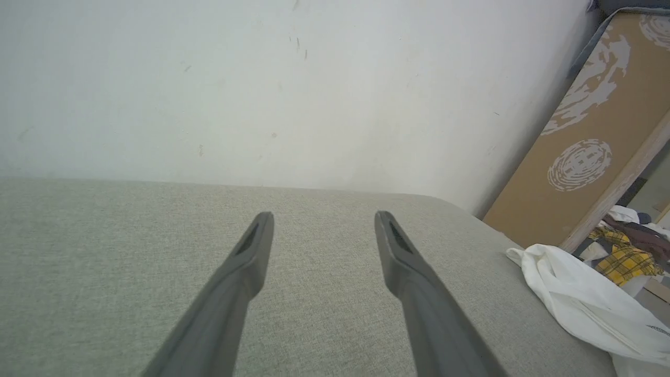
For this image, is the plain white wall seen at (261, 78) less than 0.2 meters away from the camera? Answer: no
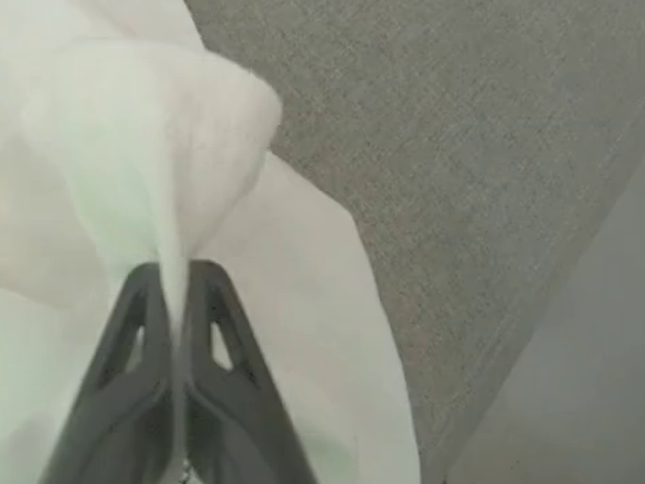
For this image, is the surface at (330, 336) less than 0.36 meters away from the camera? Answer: yes
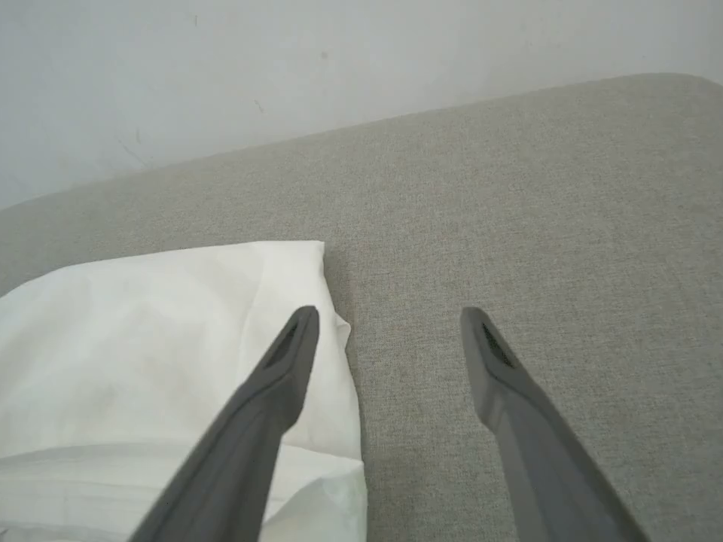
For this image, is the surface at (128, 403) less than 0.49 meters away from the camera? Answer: yes
